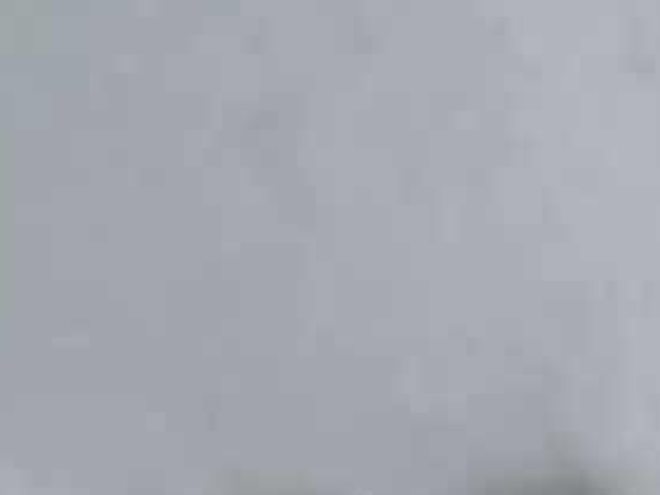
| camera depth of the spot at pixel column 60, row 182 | 128mm |
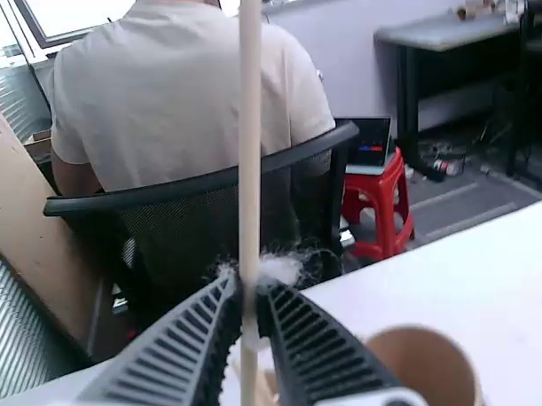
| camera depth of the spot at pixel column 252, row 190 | 125mm |
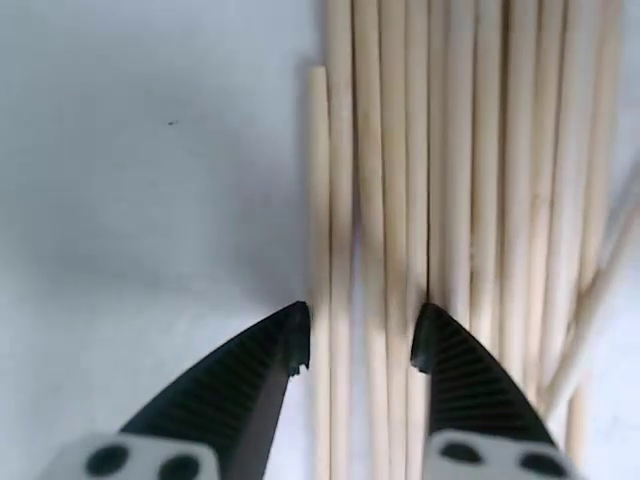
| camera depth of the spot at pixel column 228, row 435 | 82mm |
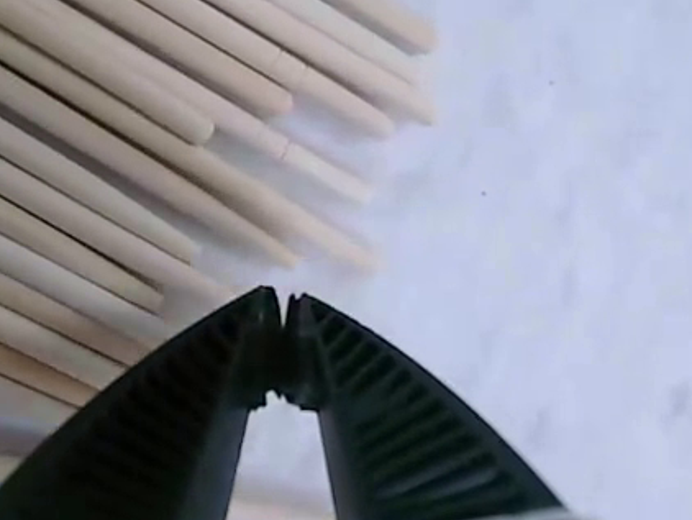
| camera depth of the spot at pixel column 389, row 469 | 93mm |
